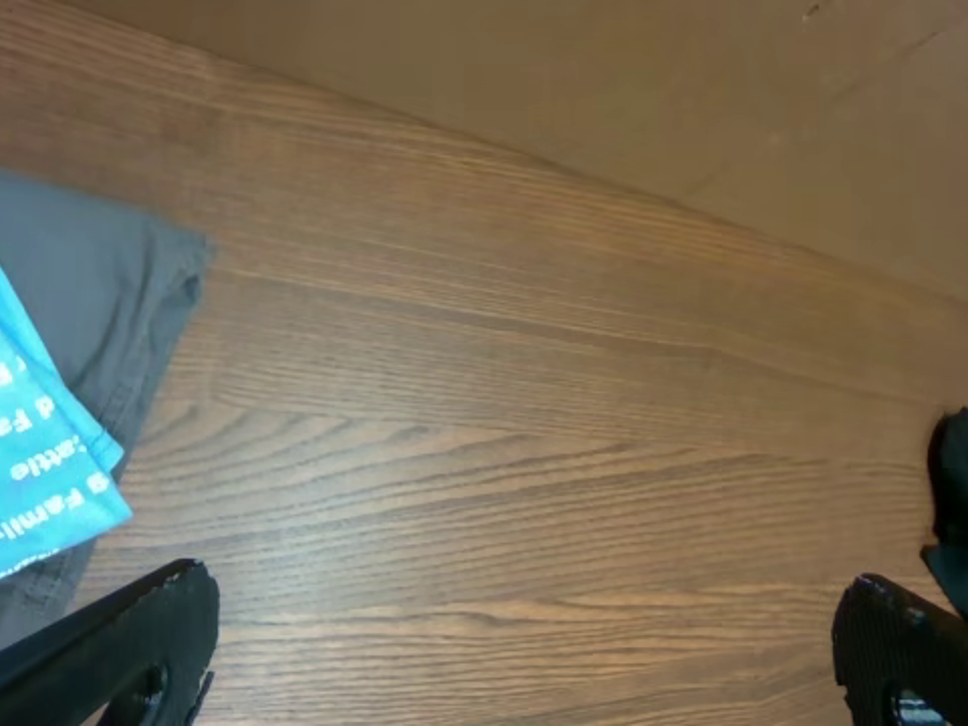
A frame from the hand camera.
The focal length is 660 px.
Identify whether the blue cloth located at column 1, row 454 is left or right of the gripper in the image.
That's left.

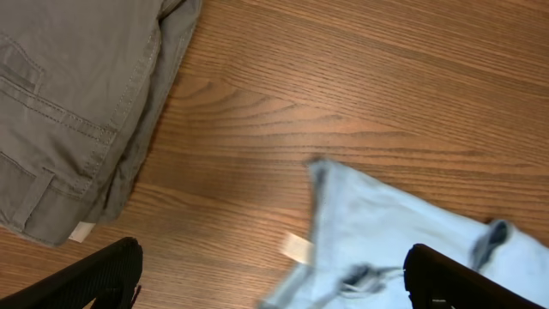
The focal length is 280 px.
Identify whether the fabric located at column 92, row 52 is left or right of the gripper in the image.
That's left.

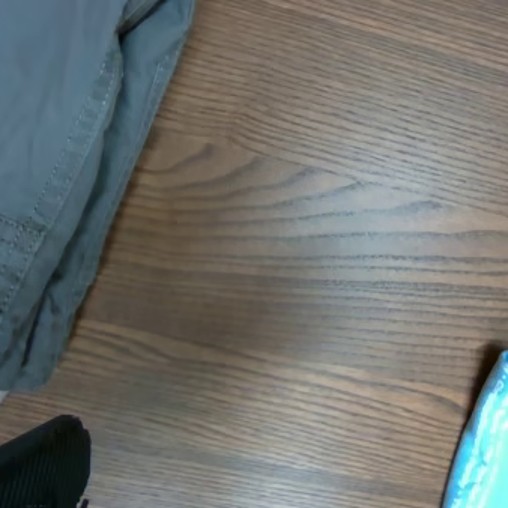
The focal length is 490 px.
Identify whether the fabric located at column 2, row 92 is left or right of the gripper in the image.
That's left.

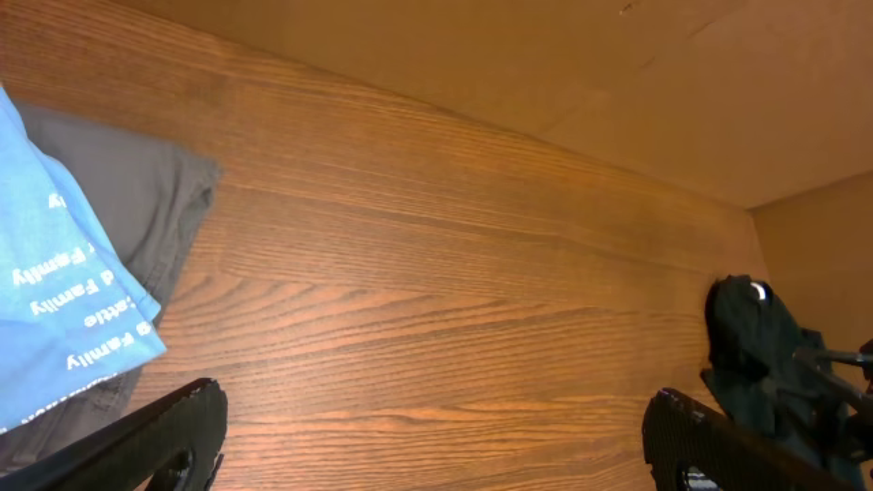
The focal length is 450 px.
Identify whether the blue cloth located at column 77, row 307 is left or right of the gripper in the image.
That's left.

